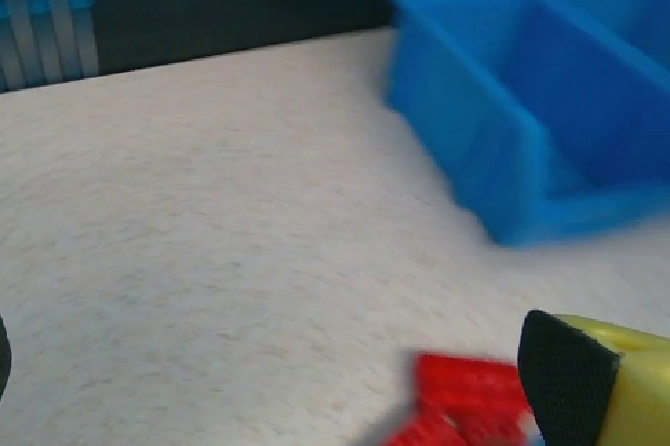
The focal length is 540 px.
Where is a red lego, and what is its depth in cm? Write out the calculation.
Location: (454, 384)
Edges: (469, 412), (475, 358)
Span in the image = sqrt((475 - 469)^2 + (412 - 358)^2) = 54 px
True span: about 3.3 cm
Depth = focal length * true span / span in the image = 540 * 3.3 / 54 = 33.0 cm
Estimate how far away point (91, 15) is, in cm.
52.5
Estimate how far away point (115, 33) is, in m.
0.547
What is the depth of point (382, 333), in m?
0.362
